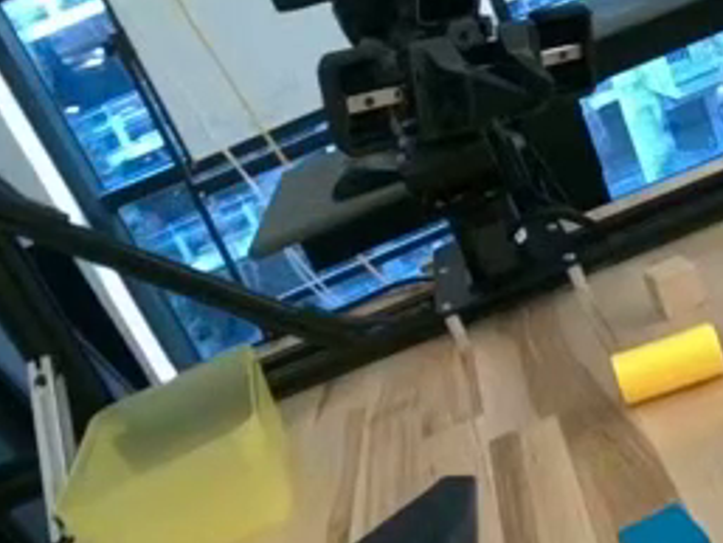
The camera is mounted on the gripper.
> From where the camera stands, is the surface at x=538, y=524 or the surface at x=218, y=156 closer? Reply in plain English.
Between the surface at x=538, y=524 and the surface at x=218, y=156, the one closer to the camera is the surface at x=538, y=524.
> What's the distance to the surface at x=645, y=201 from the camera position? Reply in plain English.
Seen from the camera, the surface at x=645, y=201 lies at a depth of 796 millimetres.
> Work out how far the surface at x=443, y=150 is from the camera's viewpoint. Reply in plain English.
The depth of the surface at x=443, y=150 is 706 millimetres.
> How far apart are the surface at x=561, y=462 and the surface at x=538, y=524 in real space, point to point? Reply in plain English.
A straight line from the surface at x=561, y=462 to the surface at x=538, y=524 would be 54 millimetres long.
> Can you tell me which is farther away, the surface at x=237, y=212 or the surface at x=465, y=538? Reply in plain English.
Given the surface at x=237, y=212 and the surface at x=465, y=538, the farther one from the lens is the surface at x=237, y=212.
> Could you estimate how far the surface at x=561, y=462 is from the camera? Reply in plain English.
In this image, the depth of the surface at x=561, y=462 is roughly 484 millimetres.
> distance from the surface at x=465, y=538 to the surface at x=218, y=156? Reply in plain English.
Between the surface at x=465, y=538 and the surface at x=218, y=156, the distance is 3357 millimetres.
